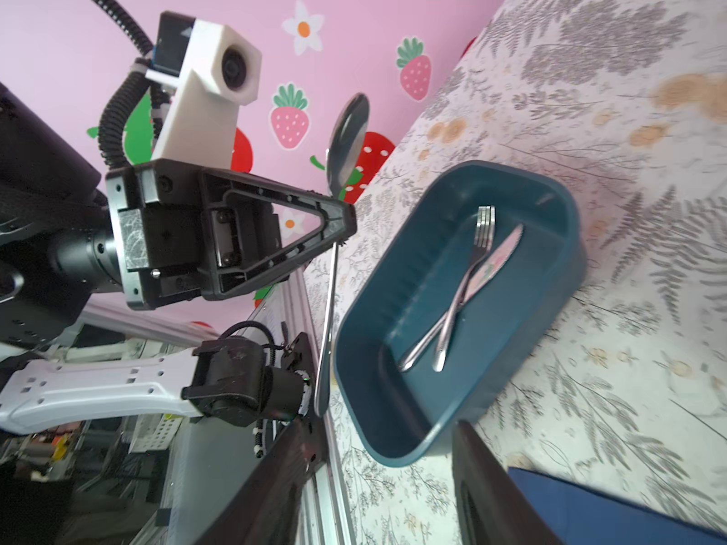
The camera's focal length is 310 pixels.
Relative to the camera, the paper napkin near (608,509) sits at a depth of 0.176 m.
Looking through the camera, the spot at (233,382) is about 0.358 m away.
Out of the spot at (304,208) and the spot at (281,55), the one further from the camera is the spot at (281,55).
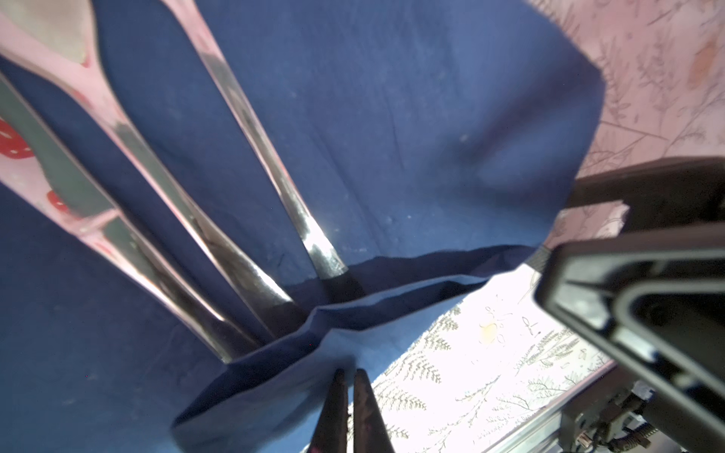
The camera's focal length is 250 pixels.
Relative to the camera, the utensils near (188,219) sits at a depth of 0.068 m.
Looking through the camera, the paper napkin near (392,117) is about 0.075 m away.
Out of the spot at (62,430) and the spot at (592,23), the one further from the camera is the spot at (592,23).
